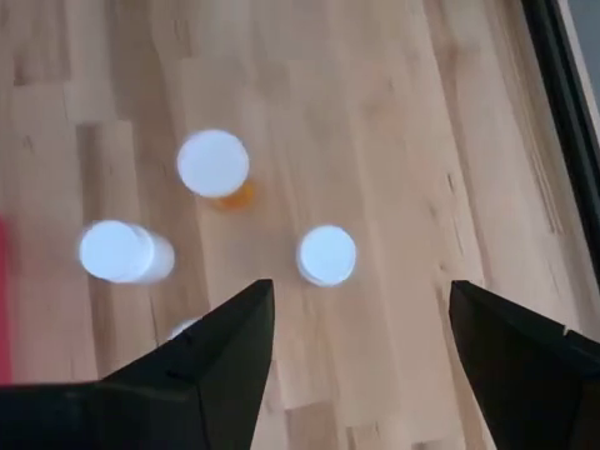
### Suppose you trimmed away the left half of the picture. Would most of the white bottle at 126,255 remain?
no

### Rejecting the object shown lower in the frame, which of the white bottle at 126,255 or the white cap at 213,155 would be chosen?
the white cap

### Seen from the wrist camera, if the arm fetches the white bottle at 126,255 and brings it back to the gripper's starting point, is the trip back a move to the left?
no

